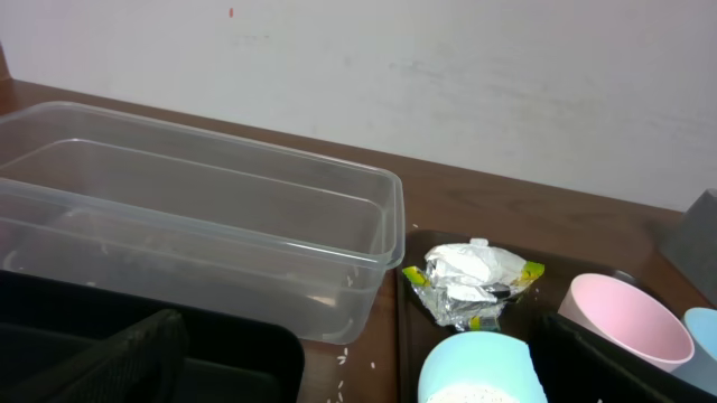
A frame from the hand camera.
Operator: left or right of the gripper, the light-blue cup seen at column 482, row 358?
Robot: Right.
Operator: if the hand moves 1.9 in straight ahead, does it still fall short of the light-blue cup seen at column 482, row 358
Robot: Yes.
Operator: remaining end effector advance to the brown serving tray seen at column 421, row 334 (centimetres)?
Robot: Around 15.3 cm.
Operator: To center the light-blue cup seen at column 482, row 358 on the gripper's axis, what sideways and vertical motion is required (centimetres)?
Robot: 8.6 cm to the right, 13.9 cm down.
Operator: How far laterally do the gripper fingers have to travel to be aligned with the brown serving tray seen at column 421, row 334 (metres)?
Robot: 0.051 m to the right.
